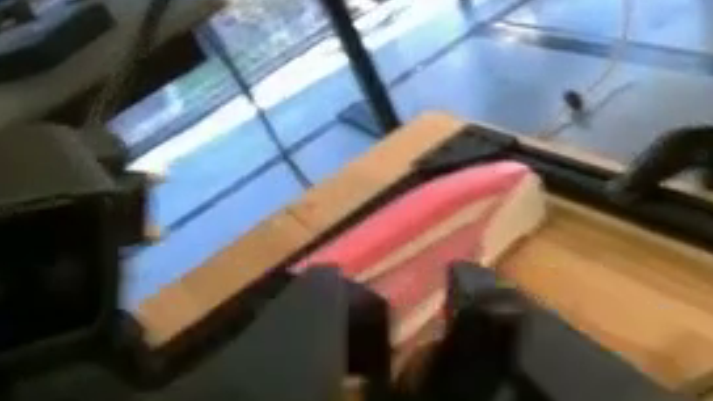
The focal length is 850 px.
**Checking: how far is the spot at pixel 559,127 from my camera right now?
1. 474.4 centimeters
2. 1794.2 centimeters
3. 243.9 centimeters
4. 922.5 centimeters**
3. 243.9 centimeters

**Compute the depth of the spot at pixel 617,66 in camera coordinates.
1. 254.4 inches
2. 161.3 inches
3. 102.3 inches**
3. 102.3 inches

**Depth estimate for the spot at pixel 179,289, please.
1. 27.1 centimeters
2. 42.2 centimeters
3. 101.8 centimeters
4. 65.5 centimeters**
4. 65.5 centimeters

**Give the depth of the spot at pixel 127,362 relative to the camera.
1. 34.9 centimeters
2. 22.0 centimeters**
2. 22.0 centimeters

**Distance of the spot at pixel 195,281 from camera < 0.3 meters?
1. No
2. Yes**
1. No

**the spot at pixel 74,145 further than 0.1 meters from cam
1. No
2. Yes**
2. Yes

